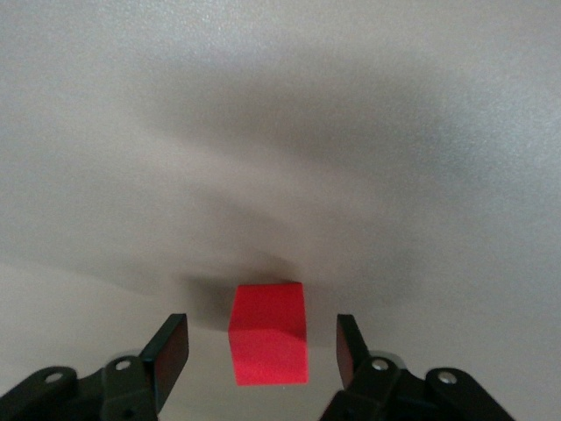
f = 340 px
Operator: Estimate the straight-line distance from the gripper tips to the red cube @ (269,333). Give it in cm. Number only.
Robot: 2.2
